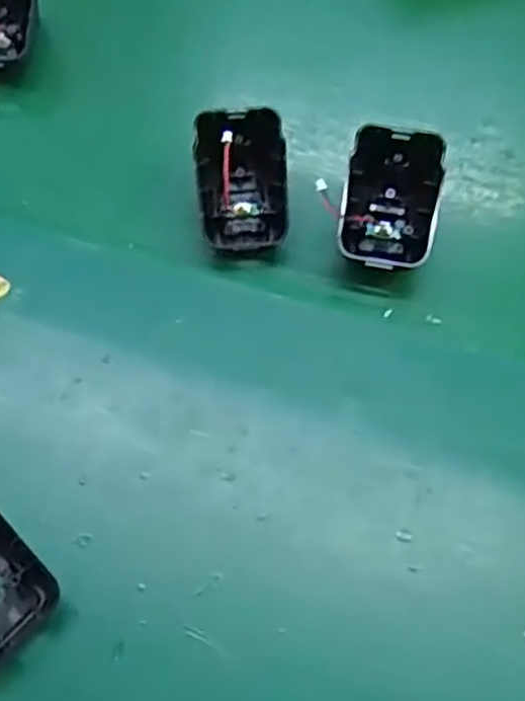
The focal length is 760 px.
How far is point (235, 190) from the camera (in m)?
0.367
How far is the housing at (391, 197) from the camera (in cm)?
37.1
